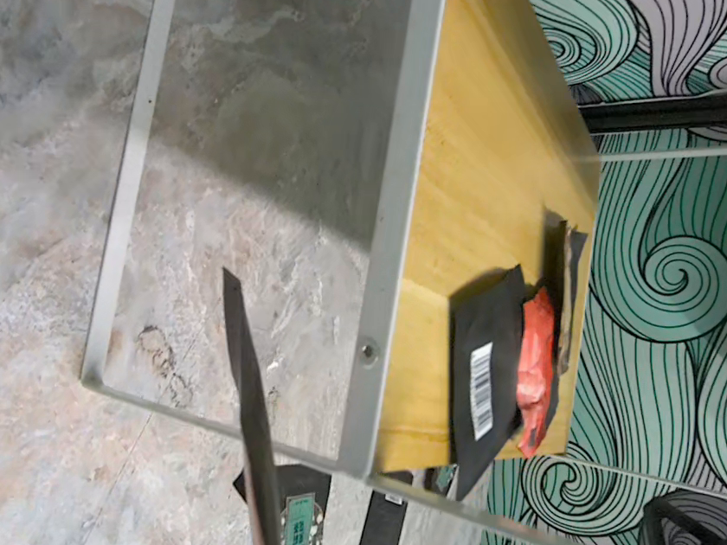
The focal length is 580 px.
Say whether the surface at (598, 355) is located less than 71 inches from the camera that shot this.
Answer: Yep
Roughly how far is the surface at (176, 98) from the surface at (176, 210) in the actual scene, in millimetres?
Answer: 57 millimetres
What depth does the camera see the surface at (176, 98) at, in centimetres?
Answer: 31 centimetres
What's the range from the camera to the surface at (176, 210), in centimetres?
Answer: 31 centimetres
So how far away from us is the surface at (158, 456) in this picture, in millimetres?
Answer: 311 millimetres
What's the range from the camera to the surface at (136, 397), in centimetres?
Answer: 27 centimetres
